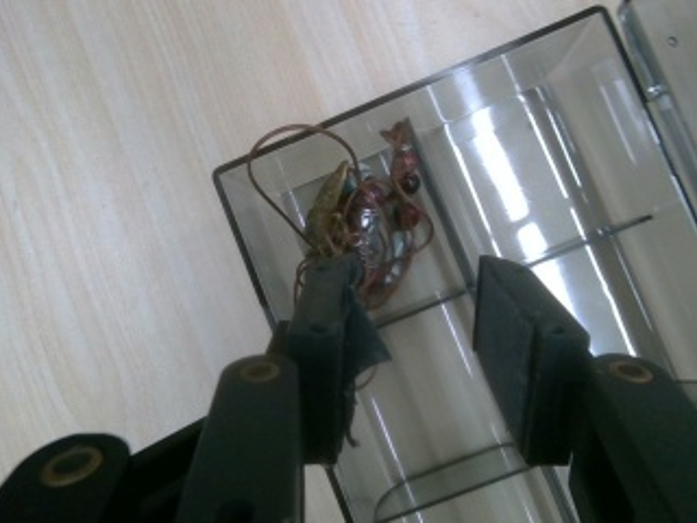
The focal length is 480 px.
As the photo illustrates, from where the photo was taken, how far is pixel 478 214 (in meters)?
0.178

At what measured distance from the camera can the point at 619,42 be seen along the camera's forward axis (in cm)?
13.6

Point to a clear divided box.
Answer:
[565, 205]

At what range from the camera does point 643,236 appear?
169 mm

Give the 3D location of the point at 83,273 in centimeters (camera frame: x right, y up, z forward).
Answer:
(-10.7, -0.5, 19.6)

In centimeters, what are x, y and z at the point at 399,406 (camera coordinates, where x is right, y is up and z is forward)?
(2.0, -5.5, 18.0)

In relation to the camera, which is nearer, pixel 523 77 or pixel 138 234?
pixel 523 77

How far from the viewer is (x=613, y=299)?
17.1 centimetres

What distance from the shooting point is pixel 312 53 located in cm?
18.7

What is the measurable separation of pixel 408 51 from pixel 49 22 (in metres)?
0.149

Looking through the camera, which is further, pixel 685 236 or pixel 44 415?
pixel 44 415

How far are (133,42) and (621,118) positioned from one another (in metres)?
0.193

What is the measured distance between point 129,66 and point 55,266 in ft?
0.285

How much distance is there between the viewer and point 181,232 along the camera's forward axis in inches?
7.55

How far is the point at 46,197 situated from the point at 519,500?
222 millimetres

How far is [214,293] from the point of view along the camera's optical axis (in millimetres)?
189

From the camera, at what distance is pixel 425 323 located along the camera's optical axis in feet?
0.587

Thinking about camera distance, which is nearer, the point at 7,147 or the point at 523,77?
the point at 523,77
